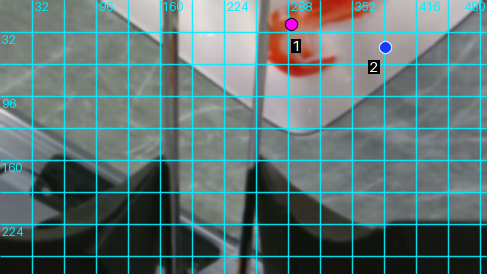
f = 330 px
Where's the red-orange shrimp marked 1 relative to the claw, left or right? right
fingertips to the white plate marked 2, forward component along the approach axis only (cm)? 7.4cm
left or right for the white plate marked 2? right
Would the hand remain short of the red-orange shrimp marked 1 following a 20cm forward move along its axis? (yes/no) no
